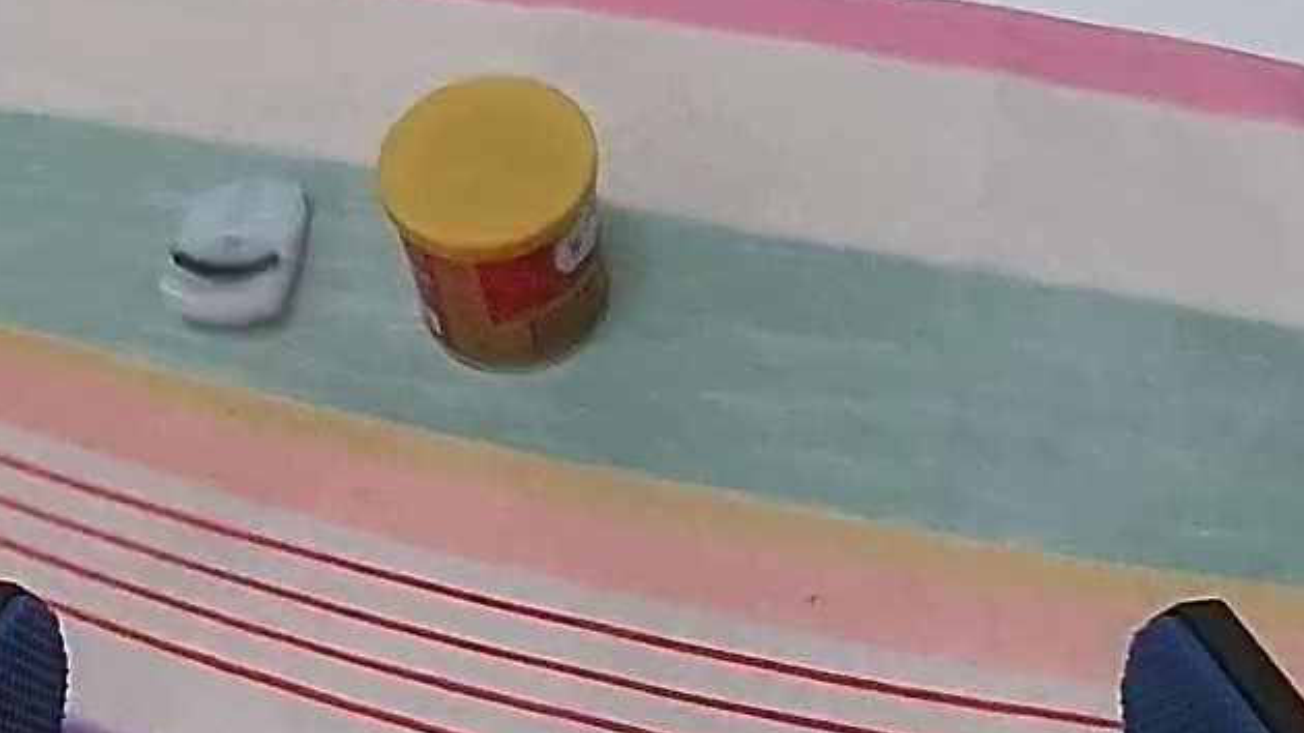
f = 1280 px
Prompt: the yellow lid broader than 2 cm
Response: yes

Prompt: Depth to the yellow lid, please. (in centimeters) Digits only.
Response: 32.4

